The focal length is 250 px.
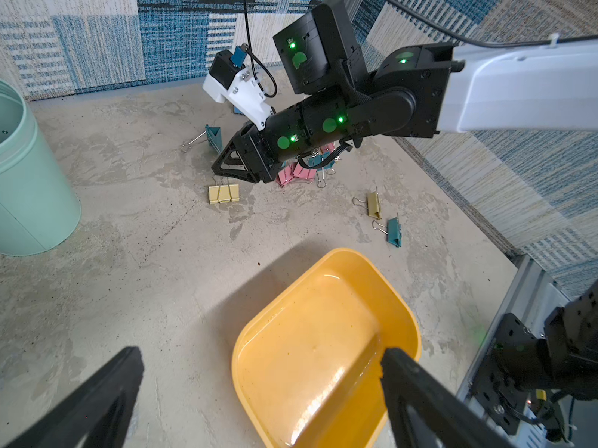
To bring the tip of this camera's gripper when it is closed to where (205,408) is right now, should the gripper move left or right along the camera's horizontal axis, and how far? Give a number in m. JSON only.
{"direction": "left", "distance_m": 0.092}

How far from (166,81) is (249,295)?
0.45 meters

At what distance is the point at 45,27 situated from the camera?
301 millimetres

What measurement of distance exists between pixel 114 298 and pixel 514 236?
32.25 inches

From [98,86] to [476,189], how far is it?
850 millimetres

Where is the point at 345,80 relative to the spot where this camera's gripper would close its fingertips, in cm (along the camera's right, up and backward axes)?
(5.5, 17.5, -14.5)

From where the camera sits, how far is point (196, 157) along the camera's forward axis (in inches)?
16.52

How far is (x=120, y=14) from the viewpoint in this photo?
35.7 cm

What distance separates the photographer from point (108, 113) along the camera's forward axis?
1.265ft

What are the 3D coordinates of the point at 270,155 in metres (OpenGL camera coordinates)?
(-0.039, 0.083, -0.315)

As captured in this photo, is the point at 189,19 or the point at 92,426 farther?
the point at 189,19

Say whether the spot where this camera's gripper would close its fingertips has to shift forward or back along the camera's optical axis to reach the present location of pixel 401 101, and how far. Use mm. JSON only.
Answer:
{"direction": "forward", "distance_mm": 136}

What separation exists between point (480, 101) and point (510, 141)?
0.48 metres

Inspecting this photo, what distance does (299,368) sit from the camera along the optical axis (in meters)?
0.33

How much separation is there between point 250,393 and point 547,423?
18.06 inches

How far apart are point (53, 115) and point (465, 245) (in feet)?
2.68

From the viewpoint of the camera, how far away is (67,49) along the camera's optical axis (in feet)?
1.10

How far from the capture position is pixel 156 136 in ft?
1.32

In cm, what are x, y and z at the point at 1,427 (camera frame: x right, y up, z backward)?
(-27.1, -17.6, -19.7)

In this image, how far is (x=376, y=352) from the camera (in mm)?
391

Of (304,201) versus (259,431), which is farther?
(304,201)

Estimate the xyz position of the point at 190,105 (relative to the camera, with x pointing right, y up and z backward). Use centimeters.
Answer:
(-21.7, 22.1, -46.9)

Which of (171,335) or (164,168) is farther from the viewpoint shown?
(164,168)

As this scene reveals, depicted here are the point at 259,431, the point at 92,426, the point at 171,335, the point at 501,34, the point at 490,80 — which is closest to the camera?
the point at 92,426

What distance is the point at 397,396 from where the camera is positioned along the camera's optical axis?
3.52 inches

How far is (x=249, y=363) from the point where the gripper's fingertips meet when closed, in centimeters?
24.9

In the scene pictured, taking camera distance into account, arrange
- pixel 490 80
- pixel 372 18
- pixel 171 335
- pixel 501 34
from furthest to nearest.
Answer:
pixel 372 18 → pixel 501 34 → pixel 171 335 → pixel 490 80
